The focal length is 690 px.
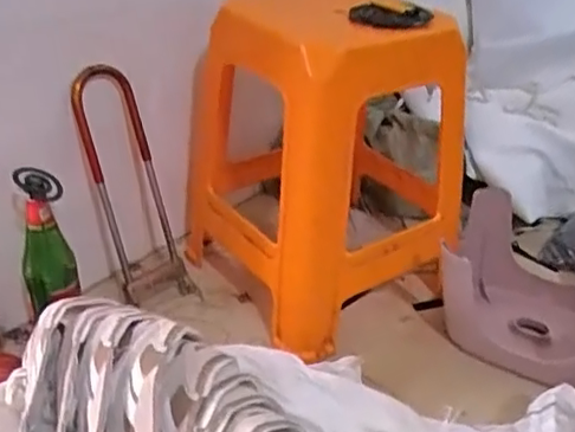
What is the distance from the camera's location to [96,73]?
87.5 cm

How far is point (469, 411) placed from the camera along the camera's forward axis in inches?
37.88

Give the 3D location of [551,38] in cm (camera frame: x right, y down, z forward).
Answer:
(55.0, -36.9, 140.5)

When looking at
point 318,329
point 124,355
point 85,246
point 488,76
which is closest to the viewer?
point 124,355

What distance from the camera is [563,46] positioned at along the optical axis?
55.36 inches

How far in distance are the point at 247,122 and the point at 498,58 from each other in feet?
2.17

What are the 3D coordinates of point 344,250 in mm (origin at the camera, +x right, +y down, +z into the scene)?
(81, 49, 967)

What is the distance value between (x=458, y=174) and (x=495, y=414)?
0.37 meters

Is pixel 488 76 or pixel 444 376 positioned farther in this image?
pixel 488 76

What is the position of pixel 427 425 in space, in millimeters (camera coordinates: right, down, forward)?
(168, 251, 816)

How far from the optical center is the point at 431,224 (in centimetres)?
103.8

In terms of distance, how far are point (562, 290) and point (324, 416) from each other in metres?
0.53

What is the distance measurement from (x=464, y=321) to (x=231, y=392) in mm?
524

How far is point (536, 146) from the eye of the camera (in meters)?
1.31

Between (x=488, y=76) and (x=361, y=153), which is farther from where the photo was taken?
(x=488, y=76)

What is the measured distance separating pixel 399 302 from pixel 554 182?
45.7cm

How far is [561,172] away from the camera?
1.32 meters

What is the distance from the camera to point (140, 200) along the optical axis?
106.5 centimetres

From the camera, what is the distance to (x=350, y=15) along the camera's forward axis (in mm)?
963

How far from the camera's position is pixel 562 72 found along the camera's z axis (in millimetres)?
1416

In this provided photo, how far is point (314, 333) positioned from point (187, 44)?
439 mm

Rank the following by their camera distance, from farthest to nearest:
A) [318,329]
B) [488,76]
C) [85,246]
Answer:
[488,76] > [85,246] > [318,329]

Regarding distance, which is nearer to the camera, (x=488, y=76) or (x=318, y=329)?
(x=318, y=329)
